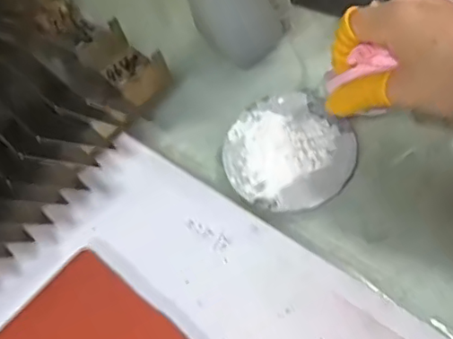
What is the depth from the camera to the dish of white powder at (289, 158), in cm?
37.3
